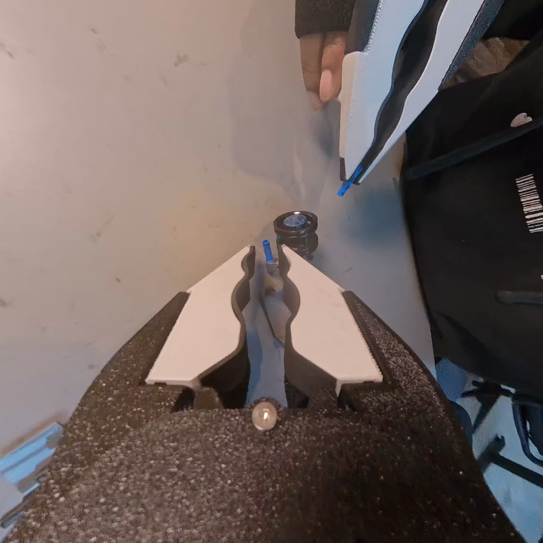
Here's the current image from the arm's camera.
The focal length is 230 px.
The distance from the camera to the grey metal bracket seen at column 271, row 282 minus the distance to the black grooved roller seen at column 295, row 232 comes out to two centimetres.
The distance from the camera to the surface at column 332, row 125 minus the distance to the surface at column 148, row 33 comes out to eight centimetres.
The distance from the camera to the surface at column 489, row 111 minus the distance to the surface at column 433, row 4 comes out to ten centimetres.
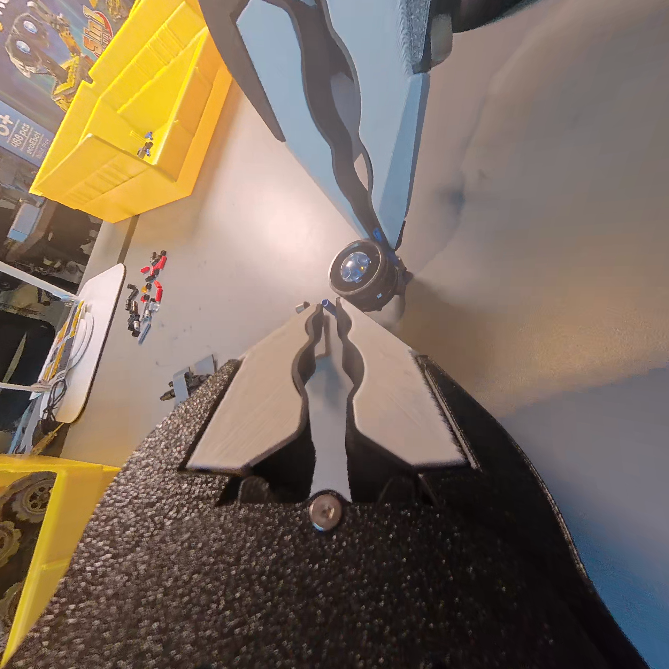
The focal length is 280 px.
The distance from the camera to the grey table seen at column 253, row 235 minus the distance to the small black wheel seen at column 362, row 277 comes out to thirteen centimetres.
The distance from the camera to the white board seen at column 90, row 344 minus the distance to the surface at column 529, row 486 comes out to thirty-three centimetres.
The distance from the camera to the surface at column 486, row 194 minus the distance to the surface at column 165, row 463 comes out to nine centimetres.
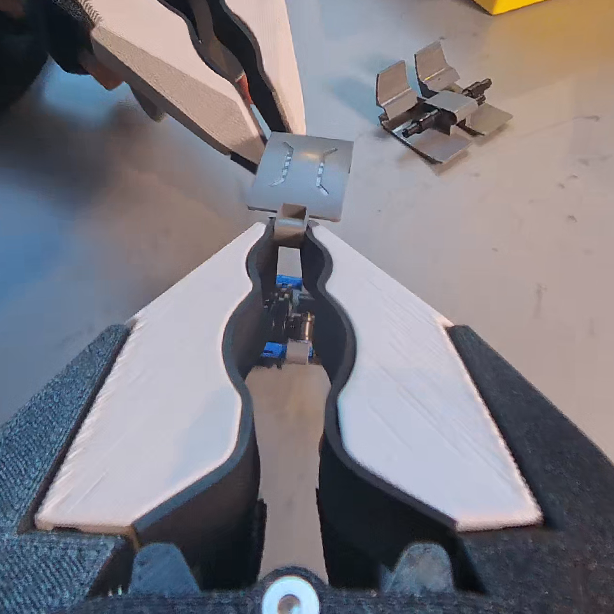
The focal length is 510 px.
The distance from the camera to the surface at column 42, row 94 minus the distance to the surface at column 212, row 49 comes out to eight centimetres.
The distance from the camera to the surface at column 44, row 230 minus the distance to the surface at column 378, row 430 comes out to fourteen centimetres.
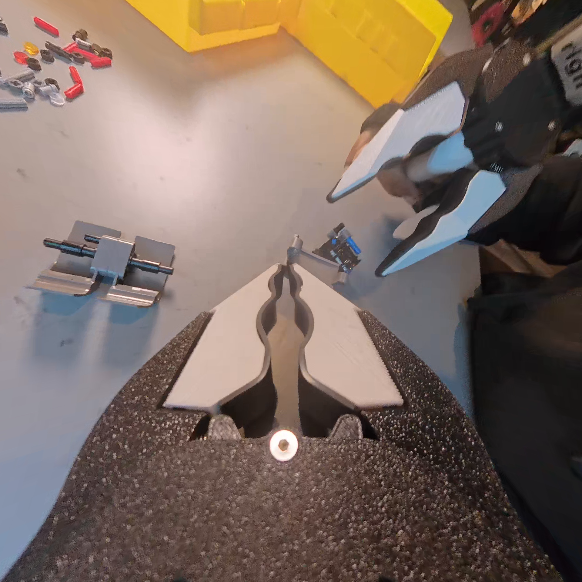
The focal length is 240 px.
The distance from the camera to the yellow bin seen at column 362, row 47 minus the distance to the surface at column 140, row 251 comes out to nineteen centimetres.
